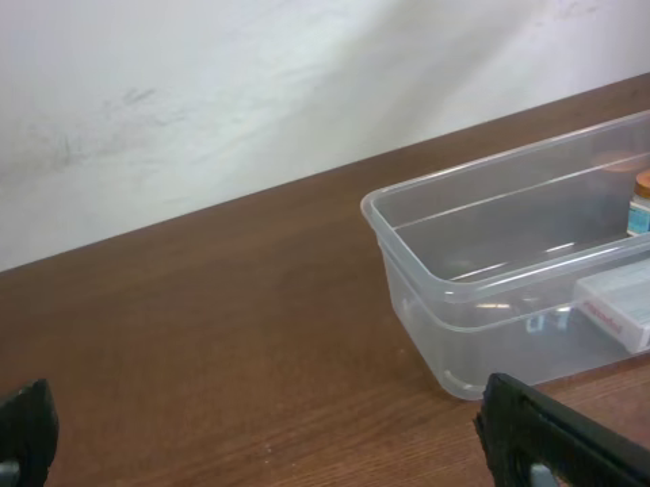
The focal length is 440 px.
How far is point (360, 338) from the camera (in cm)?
34.1
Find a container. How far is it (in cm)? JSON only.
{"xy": [501, 227], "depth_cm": 34.8}
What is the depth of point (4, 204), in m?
0.585
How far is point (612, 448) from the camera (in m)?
0.062
